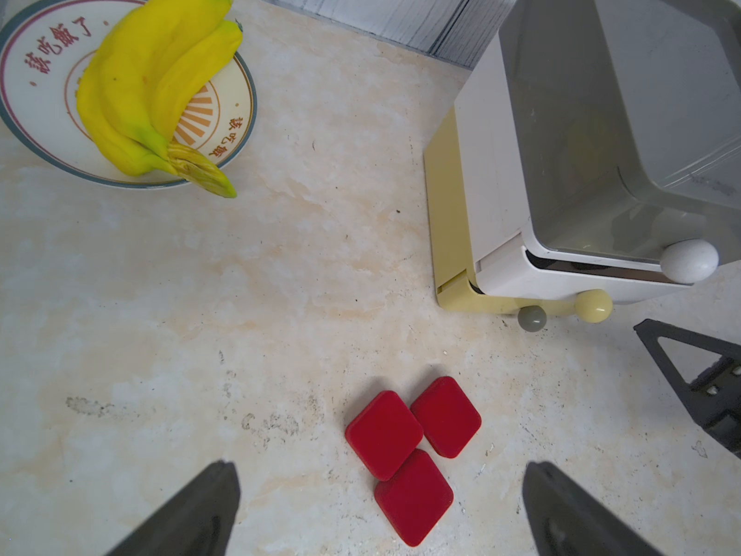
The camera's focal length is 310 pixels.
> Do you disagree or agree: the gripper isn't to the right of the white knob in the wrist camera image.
agree
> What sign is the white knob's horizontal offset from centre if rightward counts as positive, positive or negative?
positive
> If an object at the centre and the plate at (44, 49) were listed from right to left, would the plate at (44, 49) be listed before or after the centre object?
after
